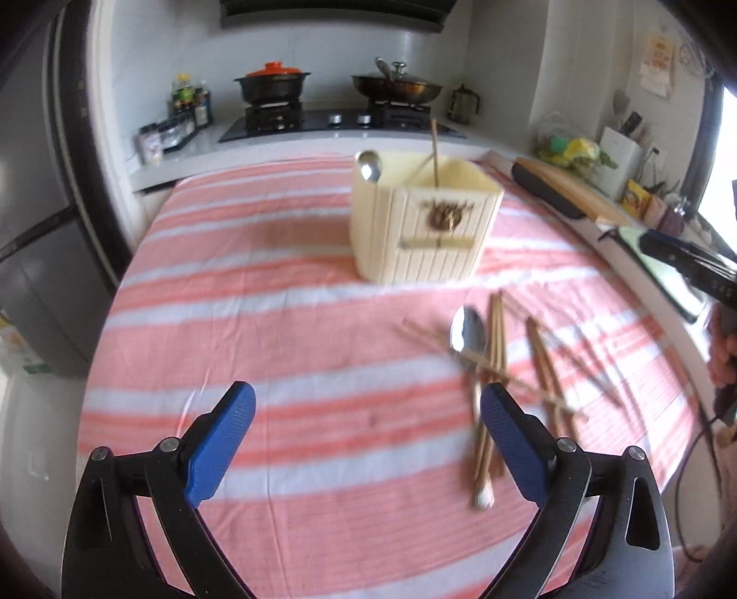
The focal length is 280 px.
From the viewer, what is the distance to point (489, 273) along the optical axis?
0.37m

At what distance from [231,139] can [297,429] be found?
0.74 m

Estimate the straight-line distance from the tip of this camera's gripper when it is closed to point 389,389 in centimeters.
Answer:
12.5

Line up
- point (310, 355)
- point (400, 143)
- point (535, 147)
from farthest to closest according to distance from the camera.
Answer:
point (535, 147) → point (400, 143) → point (310, 355)

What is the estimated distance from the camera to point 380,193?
0.26 meters

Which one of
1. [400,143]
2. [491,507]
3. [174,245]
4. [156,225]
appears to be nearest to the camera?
[491,507]

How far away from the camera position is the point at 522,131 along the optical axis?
2.593ft

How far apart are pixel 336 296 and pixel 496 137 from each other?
1.05 metres

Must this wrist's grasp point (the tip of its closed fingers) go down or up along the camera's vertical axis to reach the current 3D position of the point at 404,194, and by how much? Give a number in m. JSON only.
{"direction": "up", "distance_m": 0.140}

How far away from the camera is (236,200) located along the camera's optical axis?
0.46m

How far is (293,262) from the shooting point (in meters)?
0.35

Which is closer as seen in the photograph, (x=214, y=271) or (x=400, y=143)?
(x=214, y=271)

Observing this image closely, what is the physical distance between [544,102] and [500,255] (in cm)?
83.6

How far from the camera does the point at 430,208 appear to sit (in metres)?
0.27

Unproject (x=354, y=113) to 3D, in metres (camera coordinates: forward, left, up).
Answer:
(0.890, 0.044, 0.716)

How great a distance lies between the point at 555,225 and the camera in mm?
518

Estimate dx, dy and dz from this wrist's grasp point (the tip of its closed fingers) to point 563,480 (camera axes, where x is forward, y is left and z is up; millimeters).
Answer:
(-80, -52, -11)

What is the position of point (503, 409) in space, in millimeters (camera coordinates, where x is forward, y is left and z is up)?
(89, -49, -38)

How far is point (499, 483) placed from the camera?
7.28 inches

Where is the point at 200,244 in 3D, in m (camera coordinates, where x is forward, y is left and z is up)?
(0.368, 0.248, 0.090)

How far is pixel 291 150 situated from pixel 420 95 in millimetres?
490

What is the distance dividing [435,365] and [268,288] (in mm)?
204

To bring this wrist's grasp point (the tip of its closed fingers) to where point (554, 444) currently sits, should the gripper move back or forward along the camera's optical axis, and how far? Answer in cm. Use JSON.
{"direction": "back", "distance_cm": 6.5}

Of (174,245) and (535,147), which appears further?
(535,147)

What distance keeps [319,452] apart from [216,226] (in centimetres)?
37.5

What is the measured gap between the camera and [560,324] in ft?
1.03
